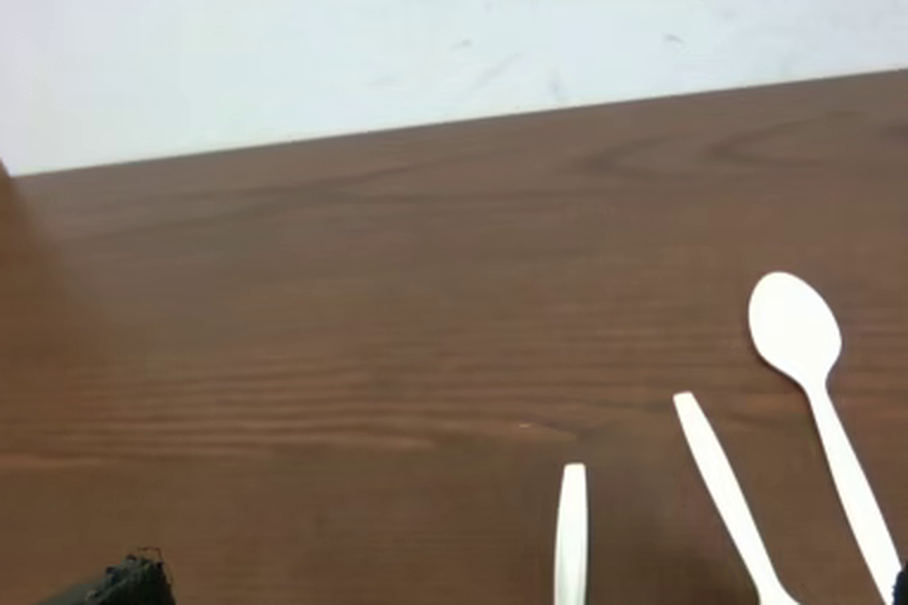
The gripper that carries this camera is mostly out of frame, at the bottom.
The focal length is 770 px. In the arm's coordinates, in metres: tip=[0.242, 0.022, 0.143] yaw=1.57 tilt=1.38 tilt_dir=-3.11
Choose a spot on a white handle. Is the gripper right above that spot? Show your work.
White handle: pixel (868, 527)
Going straight down, the gripper lands: below the picture
Error right in the picture ≈ 0.101 m
Error up in the picture ≈ 0.117 m
Picture right, in the arm's axes = (cos(yaw), sin(yaw)) = (cos(1.57), sin(1.57)) = (0.001, 1.000)
Picture up, in the arm's axes = (-sin(yaw), cos(yaw)) = (-1.000, 0.001)
Move = error right * picture right + error up * picture up = 0.101 * (0.001, 1.000) + 0.117 * (-1.000, 0.001) = (-0.117, 0.101) m
New position = tip + move = (0.242, 0.022) + (-0.117, 0.101) = (0.125, 0.123) m
Distance to move = sqrt((-0.117)^2 + 0.101^2) = 0.155 m
Lined up (within 0.02 m)? 0.155 >= 0.02, so no
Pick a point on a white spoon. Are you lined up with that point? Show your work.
White spoon: pixel (795, 330)
Going straight down, the gripper lands: below the picture
Error right in the picture ≈ 0.102 m
Error up in the picture ≈ 0.221 m
Picture right, in the arm's axes = (cos(yaw), sin(yaw)) = (cos(1.57), sin(1.57)) = (0.001, 1.000)
Picture up, in the arm's axes = (-sin(yaw), cos(yaw)) = (-1.000, 0.001)
Move = error right * picture right + error up * picture up = 0.102 * (0.001, 1.000) + 0.221 * (-1.000, 0.001) = (-0.221, 0.102) m
New position = tip + move = (0.242, 0.022) + (-0.221, 0.102) = (0.021, 0.124) m
Distance to move = sqrt((-0.221)^2 + 0.102^2) = 0.243 m
Lined up (within 0.02 m)? 0.243 >= 0.02, so no
